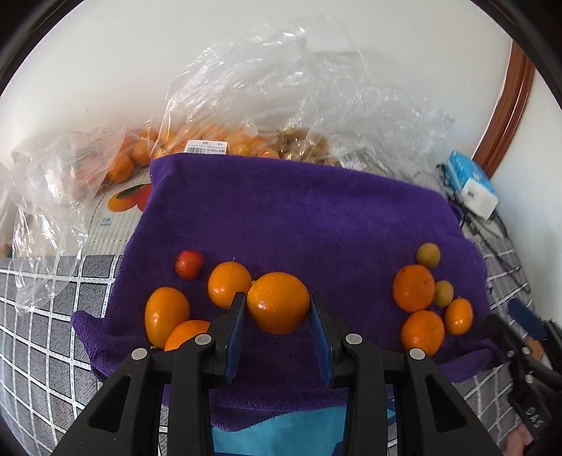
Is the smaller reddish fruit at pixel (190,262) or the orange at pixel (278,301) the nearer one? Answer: the orange
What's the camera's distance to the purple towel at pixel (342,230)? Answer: 205 mm
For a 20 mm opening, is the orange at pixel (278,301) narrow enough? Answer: no
